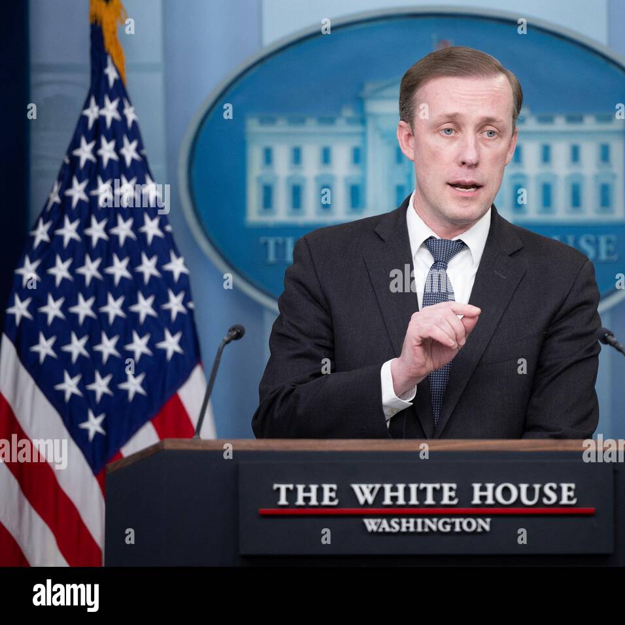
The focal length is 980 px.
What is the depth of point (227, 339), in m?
2.840
